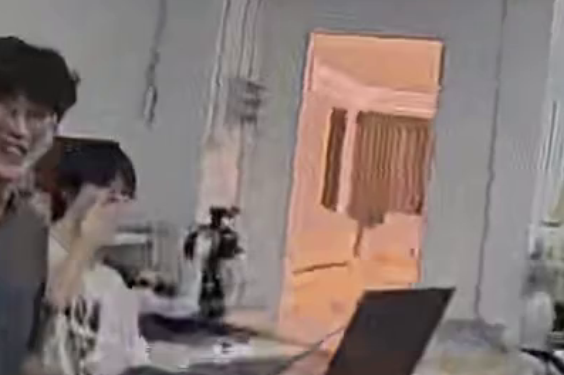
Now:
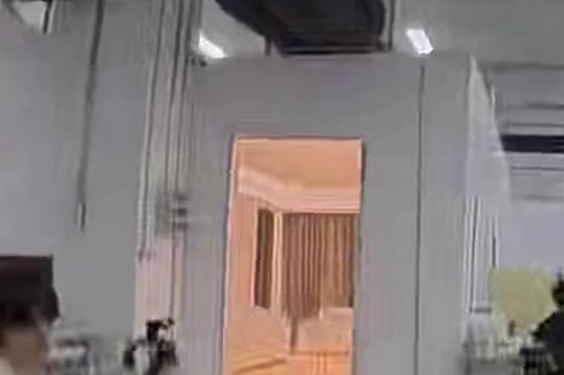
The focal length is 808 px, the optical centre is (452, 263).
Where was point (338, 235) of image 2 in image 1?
[411, 138]
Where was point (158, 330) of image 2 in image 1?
[222, 218]
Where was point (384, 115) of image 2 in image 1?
[466, 19]
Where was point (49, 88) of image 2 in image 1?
out of view
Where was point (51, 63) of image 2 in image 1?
out of view
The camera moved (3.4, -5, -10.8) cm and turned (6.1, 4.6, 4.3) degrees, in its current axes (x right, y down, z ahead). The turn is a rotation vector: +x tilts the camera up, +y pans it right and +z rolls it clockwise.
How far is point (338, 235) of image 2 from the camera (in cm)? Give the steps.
In image 1: (411, 138)
Lens distortion: small
With the camera's turn undone = (411, 138) rotated by (-6.1, -4.6, -4.3) degrees = (340, 230)
Disparity in y = 230 − 235 = -5 px, too small to triangulate
Depth ≈ 659.5 cm
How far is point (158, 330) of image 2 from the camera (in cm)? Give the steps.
In image 1: (222, 218)
Lens distortion: too large to triangulate
Depth ≈ 370.0 cm
